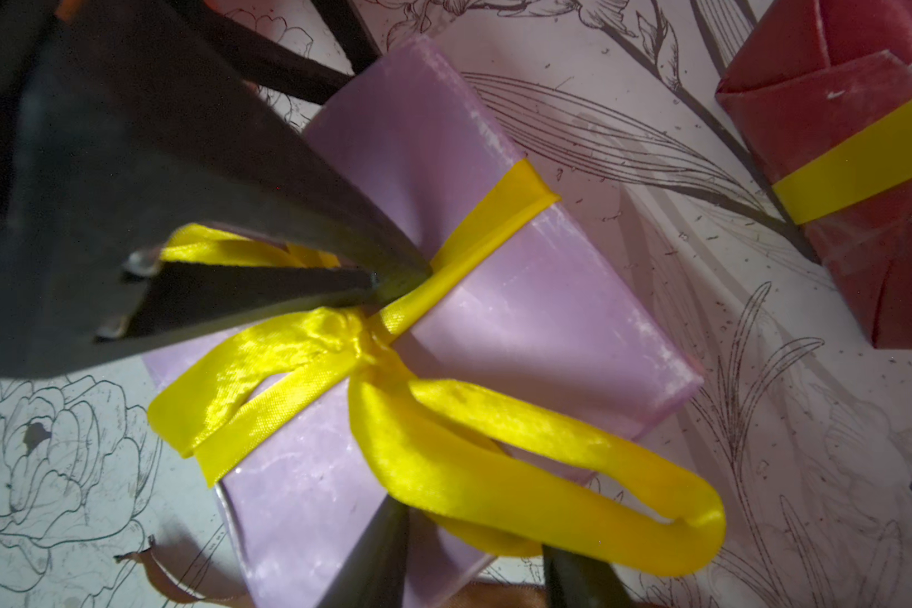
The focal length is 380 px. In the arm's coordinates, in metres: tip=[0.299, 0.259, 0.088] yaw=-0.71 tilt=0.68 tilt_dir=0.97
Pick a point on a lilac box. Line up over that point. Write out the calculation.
Lilac box: at (531, 316)
Going straight down, the gripper lands at: (474, 511)
Gap right in the picture ≈ 0.016 m
Gap up in the picture ≈ 0.046 m
Picture right, in the arm's axes = (cos(yaw), sin(yaw)) = (cos(-0.71), sin(-0.71)) = (0.758, -0.652)
Picture up, in the arm's axes = (-sin(yaw), cos(yaw)) = (0.652, 0.758)
Move = gap right × picture right + gap up × picture up = 0.016 × (0.758, -0.652) + 0.046 × (0.652, 0.758) = (0.042, 0.024) m
New position = tip + move = (0.299, 0.259) + (0.042, 0.024) = (0.341, 0.283) m
Length of the move = √(0.042² + 0.024²) = 0.048 m
Already lined up (within 0.02 m)? 0.048 ≥ 0.02, so no
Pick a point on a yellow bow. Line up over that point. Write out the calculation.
Yellow bow: at (526, 474)
Going straight down, the gripper lands at: (474, 511)
Gap right in the picture ≈ 0.012 m
Gap up in the picture ≈ 0.013 m
Picture right, in the arm's axes = (cos(yaw), sin(yaw)) = (cos(-0.71), sin(-0.71)) = (0.758, -0.652)
Picture up, in the arm's axes = (-sin(yaw), cos(yaw)) = (0.652, 0.758)
Move = gap right × picture right + gap up × picture up = 0.012 × (0.758, -0.652) + 0.013 × (0.652, 0.758) = (0.018, 0.002) m
New position = tip + move = (0.299, 0.259) + (0.018, 0.002) = (0.317, 0.261) m
Length of the move = √(0.018² + 0.002²) = 0.018 m
Already lined up (within 0.02 m)? 0.018 < 0.02, so yes
